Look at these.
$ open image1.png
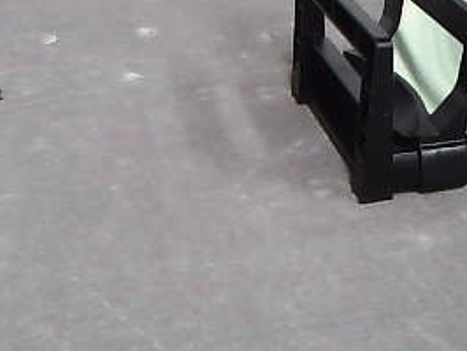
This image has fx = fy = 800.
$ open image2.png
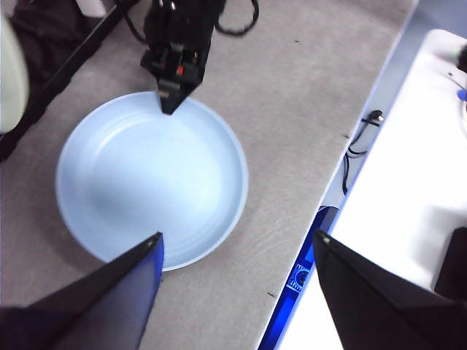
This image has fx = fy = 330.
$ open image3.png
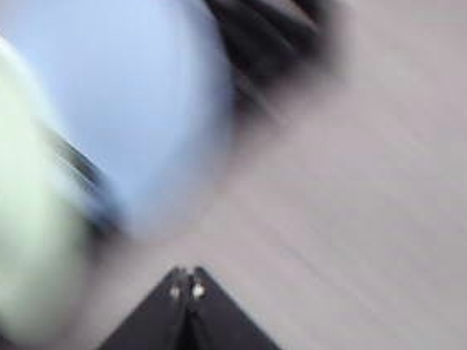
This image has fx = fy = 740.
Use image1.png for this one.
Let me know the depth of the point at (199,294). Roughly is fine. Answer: 31 cm.
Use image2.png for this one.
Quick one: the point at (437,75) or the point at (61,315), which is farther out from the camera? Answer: The point at (437,75).
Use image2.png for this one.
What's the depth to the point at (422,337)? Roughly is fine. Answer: 7 cm.
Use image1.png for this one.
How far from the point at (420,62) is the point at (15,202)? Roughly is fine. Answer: 22 cm.
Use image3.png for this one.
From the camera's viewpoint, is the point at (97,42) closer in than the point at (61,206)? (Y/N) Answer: N.
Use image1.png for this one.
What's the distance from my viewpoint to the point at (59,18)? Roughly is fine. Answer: 57 cm.
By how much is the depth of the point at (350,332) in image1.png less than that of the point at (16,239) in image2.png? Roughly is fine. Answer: 7 cm.
